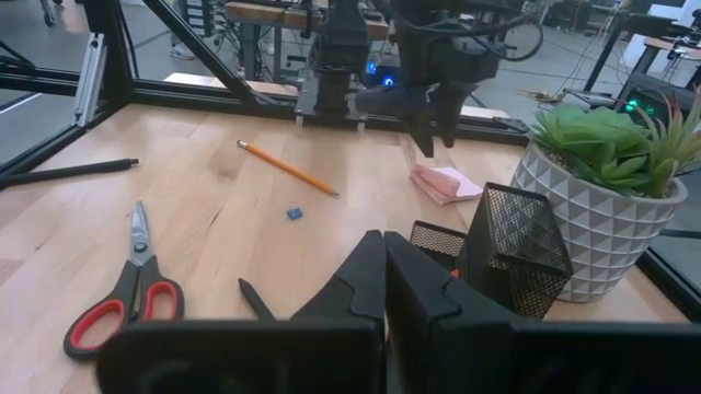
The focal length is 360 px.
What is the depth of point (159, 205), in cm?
38.8
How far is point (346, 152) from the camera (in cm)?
54.6
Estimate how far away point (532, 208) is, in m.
0.311
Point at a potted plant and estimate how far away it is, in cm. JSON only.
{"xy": [605, 162], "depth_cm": 29.5}
